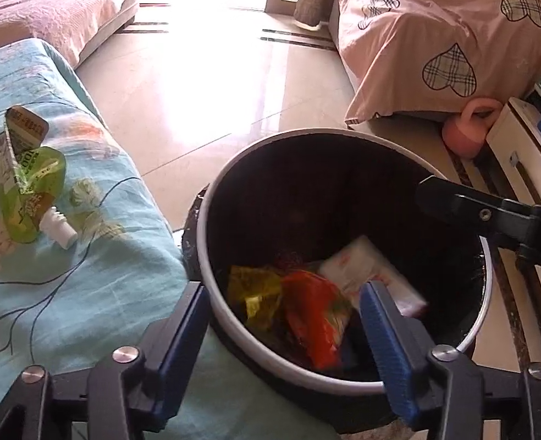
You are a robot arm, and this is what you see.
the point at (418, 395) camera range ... 6.8 cm.
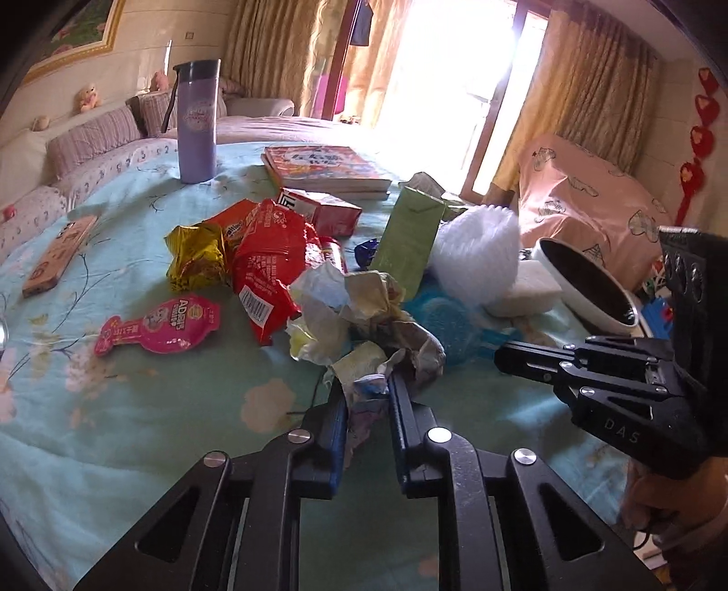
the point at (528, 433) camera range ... 14.7 cm.
